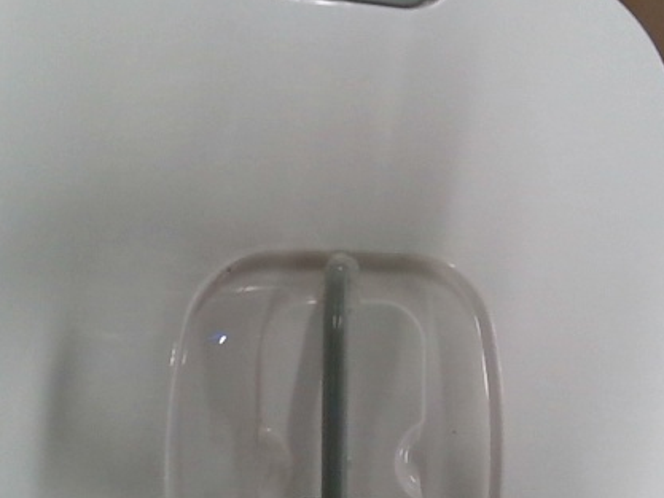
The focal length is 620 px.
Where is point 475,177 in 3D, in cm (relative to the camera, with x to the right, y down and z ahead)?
(4.9, -2.4, 21.0)

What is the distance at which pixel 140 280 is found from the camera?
0.637ft

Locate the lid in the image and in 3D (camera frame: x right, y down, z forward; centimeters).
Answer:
(53,234), at (-8.1, -0.4, 18.6)

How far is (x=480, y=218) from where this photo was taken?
0.210 meters

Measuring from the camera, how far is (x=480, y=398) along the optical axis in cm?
20.5

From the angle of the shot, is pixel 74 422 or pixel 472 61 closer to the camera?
pixel 74 422

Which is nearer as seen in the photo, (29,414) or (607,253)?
(29,414)

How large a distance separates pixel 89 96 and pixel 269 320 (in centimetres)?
8.4

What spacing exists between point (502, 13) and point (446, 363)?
4.59 inches

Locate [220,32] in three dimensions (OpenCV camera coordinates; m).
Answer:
(-0.033, -0.064, 0.192)

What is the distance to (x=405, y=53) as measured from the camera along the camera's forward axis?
203 mm

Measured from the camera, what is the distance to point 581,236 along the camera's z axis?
209mm

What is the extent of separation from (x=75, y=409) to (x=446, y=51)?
0.161 m

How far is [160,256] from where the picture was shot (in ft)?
0.640

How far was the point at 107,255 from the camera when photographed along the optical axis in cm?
19.1

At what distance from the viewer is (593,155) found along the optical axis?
0.686 ft

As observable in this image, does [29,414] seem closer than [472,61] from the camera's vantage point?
Yes
